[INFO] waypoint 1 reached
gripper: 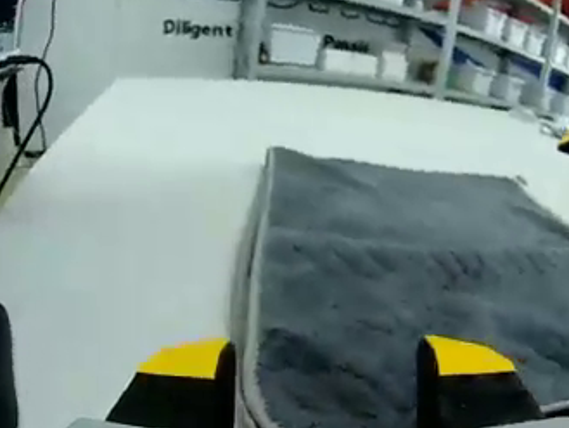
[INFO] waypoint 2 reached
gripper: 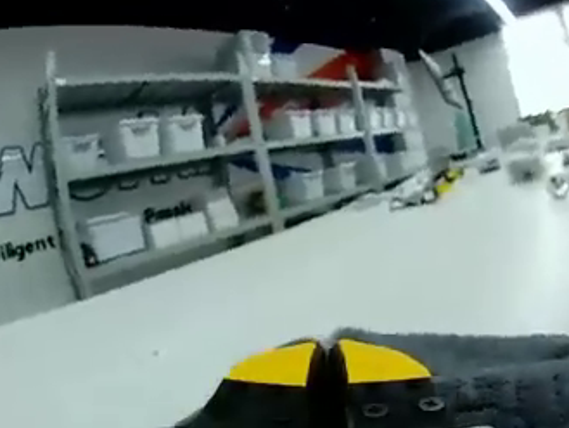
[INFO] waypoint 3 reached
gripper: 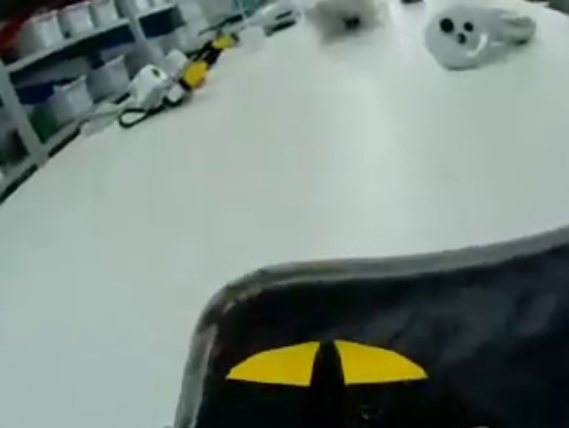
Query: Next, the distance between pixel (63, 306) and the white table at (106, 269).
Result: roughly 0.045 meters
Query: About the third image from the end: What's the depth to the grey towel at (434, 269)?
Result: roughly 0.235 meters
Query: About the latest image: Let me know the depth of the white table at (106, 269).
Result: roughly 0.246 meters
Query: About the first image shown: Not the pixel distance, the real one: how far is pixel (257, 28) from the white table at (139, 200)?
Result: roughly 2.010 meters
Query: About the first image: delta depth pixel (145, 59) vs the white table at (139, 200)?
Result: roughly 2.086 meters
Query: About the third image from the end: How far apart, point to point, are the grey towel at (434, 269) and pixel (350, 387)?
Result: roughly 0.117 meters
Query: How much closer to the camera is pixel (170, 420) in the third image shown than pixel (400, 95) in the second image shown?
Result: 4.591 meters
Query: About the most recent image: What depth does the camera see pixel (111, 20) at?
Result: roughly 2.516 meters
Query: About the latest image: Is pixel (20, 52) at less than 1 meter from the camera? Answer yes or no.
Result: no
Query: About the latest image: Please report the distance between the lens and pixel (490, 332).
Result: roughly 0.100 meters
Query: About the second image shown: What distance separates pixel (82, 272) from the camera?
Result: roughly 1.852 meters
